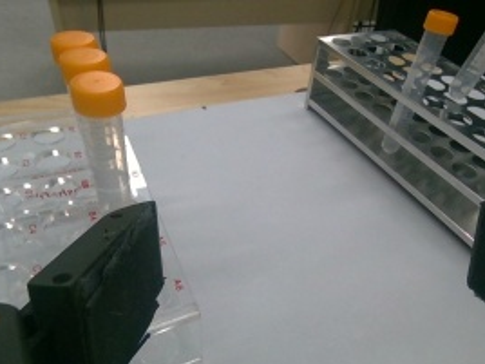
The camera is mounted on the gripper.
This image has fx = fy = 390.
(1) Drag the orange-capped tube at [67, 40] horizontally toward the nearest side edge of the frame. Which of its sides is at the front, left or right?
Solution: left
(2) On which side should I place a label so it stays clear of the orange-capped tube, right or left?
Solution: right
